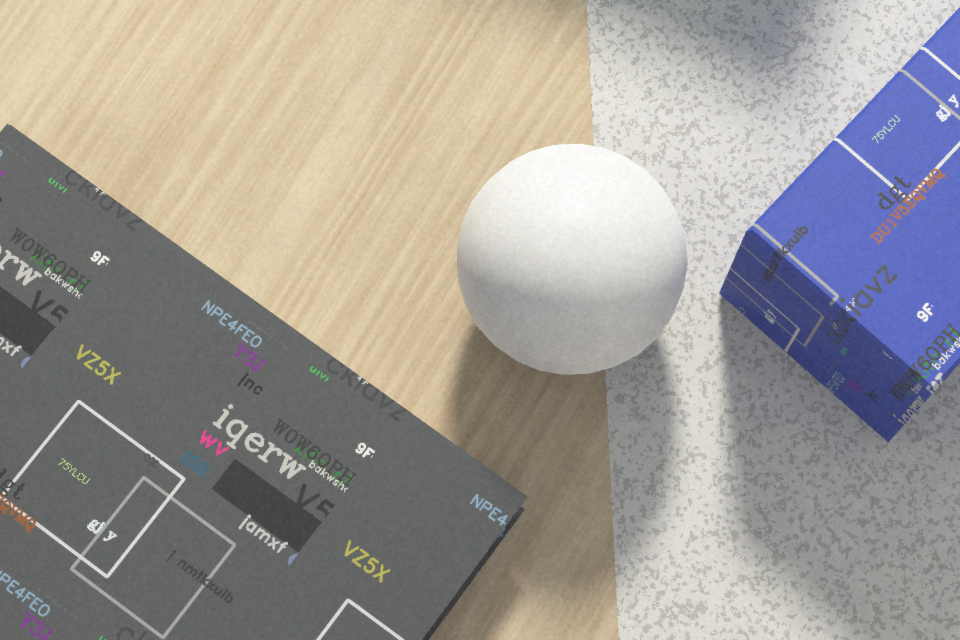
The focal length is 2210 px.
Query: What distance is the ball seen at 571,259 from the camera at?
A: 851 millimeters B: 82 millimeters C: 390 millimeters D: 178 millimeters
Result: C
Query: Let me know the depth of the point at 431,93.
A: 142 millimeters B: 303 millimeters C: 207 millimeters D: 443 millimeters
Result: D
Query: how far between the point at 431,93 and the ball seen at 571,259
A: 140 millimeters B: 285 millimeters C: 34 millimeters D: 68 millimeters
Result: D
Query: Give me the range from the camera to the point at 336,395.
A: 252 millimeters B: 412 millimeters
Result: B
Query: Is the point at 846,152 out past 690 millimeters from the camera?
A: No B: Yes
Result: A
